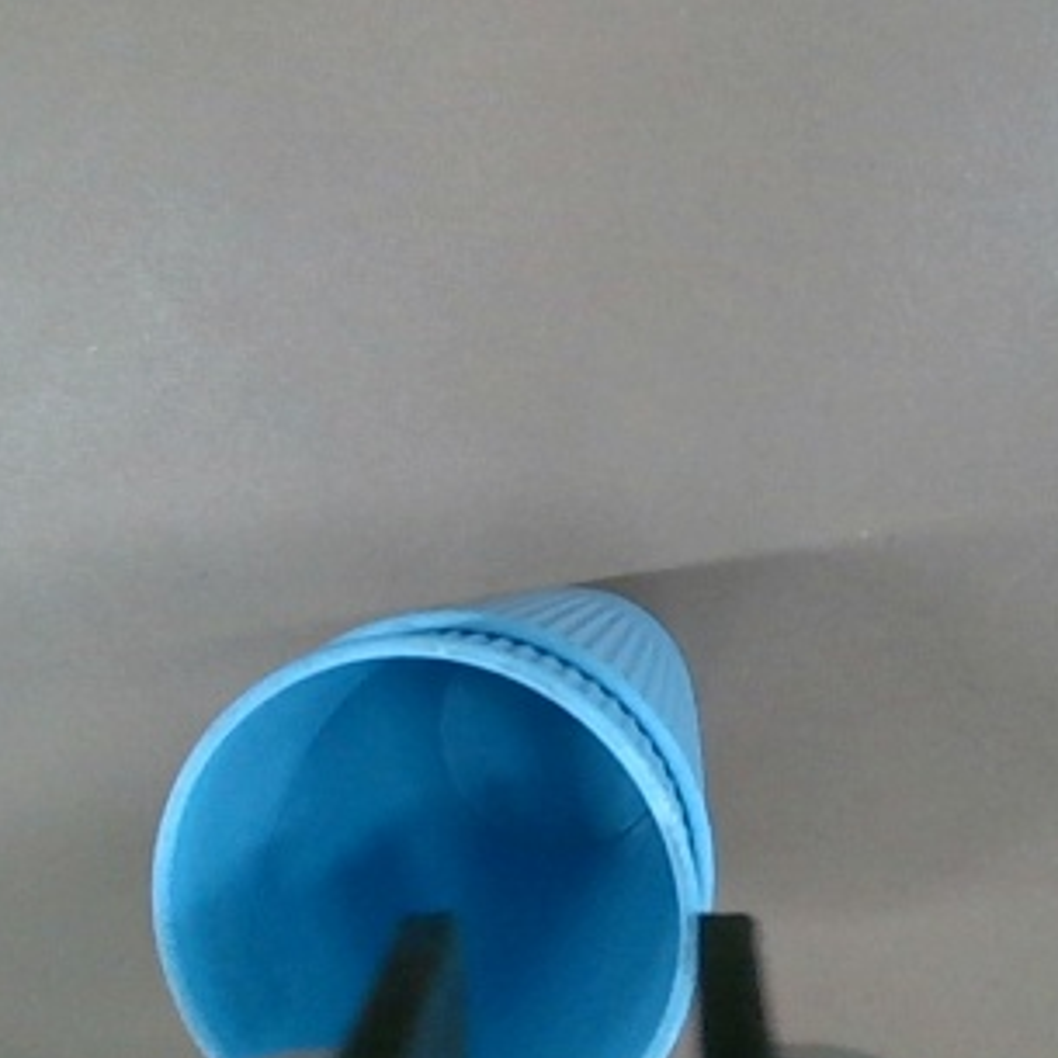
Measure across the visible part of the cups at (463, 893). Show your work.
Actual span ~ 8.1 cm
Opposite edges: (156, 946), (713, 851)
Span in the image = sqrt((713 - 156)**2 + (946 - 851)**2) = 565 px
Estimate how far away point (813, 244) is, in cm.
29.7
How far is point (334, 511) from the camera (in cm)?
31.7
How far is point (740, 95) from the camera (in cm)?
29.5
